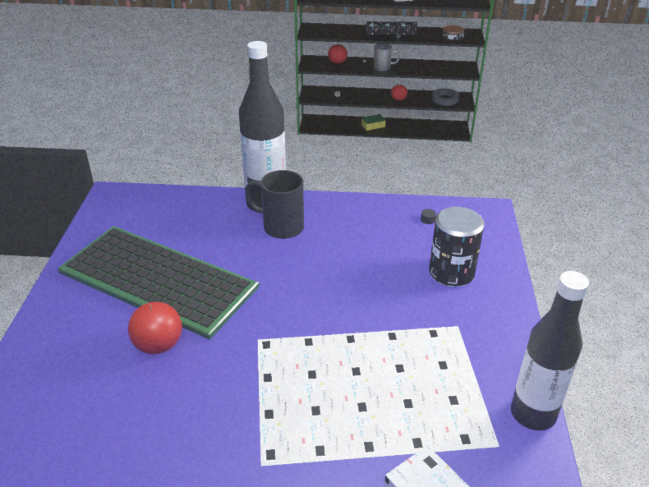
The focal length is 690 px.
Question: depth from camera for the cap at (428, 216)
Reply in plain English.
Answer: The camera is separated from the cap at (428, 216) by 121 cm.

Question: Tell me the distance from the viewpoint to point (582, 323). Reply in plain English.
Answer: The range from the camera to point (582, 323) is 212 cm.

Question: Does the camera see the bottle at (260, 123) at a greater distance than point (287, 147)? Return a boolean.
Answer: false

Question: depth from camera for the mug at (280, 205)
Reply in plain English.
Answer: The mug at (280, 205) appears at a camera distance of 114 cm.

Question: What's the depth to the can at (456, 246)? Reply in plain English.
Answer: The can at (456, 246) sits 103 cm from the camera.

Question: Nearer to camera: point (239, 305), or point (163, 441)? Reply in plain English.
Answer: Of point (239, 305) and point (163, 441), the shallower in depth is point (163, 441).

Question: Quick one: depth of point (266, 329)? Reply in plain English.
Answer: The distance between the lens and point (266, 329) is 101 cm.

